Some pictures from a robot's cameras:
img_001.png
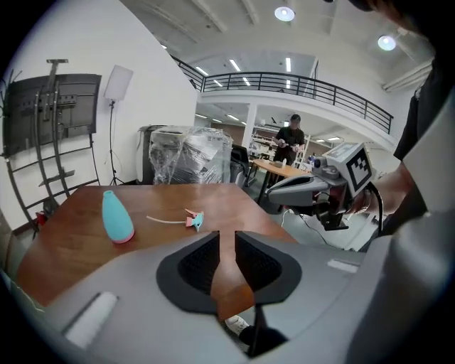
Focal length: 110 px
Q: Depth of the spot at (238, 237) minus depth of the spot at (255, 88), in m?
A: Approx. -3.08 m.
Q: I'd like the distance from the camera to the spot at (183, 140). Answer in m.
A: Approx. 0.59 m.
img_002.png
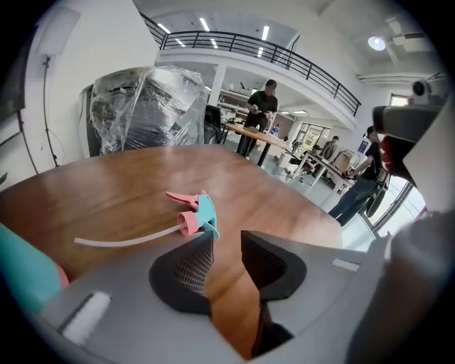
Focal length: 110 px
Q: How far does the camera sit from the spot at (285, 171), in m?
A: Approx. 2.83 m.
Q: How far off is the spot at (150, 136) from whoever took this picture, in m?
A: Approx. 0.39 m.
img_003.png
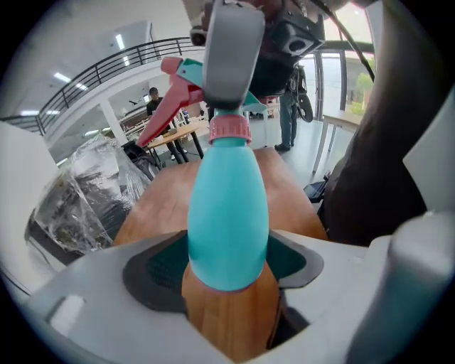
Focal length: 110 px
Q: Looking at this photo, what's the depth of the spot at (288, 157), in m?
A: Approx. 1.72 m.
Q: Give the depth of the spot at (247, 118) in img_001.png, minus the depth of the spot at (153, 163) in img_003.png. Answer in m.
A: 2.20 m.
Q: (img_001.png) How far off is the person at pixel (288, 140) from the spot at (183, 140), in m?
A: Approx. 2.05 m.
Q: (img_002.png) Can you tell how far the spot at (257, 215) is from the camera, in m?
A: Approx. 0.20 m.
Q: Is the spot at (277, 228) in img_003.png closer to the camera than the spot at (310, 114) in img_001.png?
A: Yes.
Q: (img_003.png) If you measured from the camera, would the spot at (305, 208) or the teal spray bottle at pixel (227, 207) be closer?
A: The teal spray bottle at pixel (227, 207).
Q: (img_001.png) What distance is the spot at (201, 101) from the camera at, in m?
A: Approx. 3.94 m.
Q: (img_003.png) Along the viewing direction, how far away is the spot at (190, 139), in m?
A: Approx. 3.58 m.
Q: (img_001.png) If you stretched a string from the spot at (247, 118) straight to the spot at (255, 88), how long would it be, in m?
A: Approx. 1.31 m.
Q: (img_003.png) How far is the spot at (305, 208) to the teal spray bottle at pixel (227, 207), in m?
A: Approx. 0.24 m.
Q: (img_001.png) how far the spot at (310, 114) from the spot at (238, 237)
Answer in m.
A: Approx. 4.12 m.
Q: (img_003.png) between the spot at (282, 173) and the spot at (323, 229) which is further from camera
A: The spot at (282, 173).
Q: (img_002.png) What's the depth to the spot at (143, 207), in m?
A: Approx. 0.14 m.
